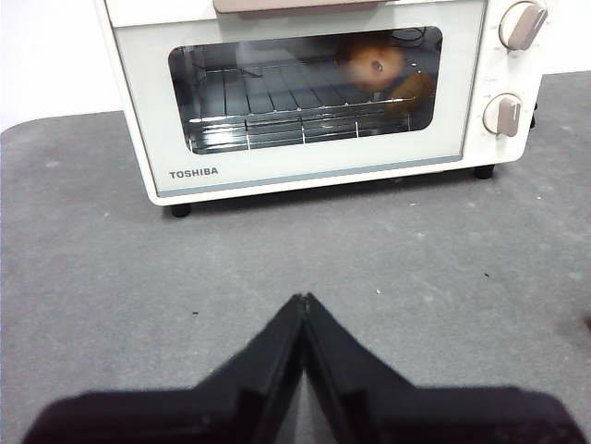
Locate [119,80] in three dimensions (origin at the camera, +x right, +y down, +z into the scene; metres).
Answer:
(-0.138, -0.107, 0.318)

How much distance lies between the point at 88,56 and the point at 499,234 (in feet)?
2.09

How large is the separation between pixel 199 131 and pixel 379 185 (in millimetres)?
194

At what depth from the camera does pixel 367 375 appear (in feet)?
0.27

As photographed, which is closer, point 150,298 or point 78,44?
point 150,298

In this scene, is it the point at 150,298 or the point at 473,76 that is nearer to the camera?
the point at 150,298

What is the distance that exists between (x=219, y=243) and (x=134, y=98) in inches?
5.33

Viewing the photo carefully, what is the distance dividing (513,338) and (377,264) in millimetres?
108

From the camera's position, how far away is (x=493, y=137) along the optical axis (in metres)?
0.40

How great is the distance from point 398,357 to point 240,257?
0.15 metres

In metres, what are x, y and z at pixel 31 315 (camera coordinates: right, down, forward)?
(-0.197, 0.068, 0.306)

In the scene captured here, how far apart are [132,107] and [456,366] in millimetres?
296

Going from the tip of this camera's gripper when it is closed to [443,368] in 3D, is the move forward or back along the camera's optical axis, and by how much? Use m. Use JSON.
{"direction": "forward", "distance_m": 0.128}

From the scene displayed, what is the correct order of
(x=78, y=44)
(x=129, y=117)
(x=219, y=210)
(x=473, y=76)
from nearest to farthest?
(x=129, y=117), (x=473, y=76), (x=219, y=210), (x=78, y=44)

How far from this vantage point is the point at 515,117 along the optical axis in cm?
37.2

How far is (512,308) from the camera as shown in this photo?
0.29 metres

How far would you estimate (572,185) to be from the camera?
423 millimetres

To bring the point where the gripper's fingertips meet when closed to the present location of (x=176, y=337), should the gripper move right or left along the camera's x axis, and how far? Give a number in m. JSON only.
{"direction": "left", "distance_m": 0.085}

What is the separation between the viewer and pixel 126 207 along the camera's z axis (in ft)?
1.42

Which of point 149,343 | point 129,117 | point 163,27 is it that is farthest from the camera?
point 129,117

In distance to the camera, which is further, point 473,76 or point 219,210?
point 219,210

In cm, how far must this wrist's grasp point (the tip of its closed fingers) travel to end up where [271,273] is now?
21.1

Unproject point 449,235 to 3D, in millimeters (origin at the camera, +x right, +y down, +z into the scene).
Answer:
(127, 11, 363)

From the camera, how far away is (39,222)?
417 millimetres

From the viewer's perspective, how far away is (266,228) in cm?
38.7

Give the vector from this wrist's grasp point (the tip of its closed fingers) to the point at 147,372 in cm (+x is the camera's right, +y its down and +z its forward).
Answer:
(-9.7, 6.3, 13.7)

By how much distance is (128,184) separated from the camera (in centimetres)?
47.7
